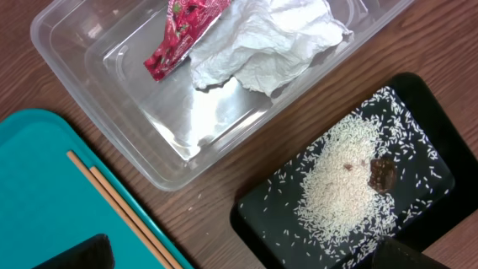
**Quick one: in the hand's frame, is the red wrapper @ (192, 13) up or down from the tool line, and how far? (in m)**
It's 0.083 metres up.

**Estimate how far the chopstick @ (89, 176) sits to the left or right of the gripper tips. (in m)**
0.185 metres left, more or less.

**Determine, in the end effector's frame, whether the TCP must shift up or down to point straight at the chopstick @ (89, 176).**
In the end effector's frame, the vertical direction toward the chopstick @ (89, 176) is down.

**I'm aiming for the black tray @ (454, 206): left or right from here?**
Right, that's it.

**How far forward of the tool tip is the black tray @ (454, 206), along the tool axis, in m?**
Roughly 0.216 metres.

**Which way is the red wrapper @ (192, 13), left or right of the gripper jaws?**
Going by the photo, left.

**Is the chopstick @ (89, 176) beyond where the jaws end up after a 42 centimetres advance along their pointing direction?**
no

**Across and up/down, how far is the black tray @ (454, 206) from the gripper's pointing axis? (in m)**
Move the gripper 0.272 metres right and 0.138 metres down.

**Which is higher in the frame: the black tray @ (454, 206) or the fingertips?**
The black tray @ (454, 206) is higher in the frame.

